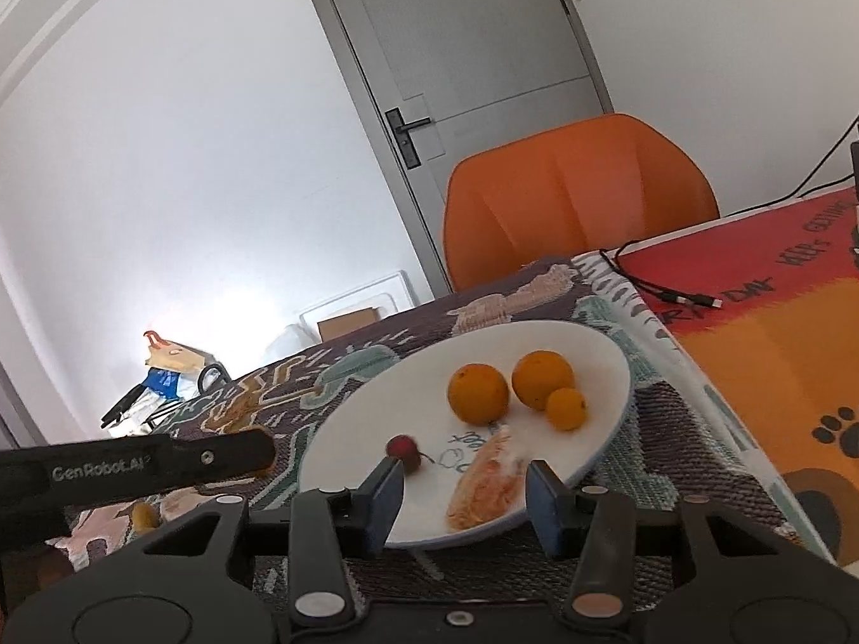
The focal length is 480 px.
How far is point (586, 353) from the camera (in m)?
0.290
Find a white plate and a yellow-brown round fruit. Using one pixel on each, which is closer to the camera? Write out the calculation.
White plate: at (403, 401), depth ≈ 34.4 cm
Yellow-brown round fruit: at (477, 389), depth ≈ 29.9 cm
Comparison: 29.9 < 34.4
Closer: yellow-brown round fruit
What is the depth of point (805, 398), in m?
0.224
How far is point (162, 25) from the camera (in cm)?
131.8
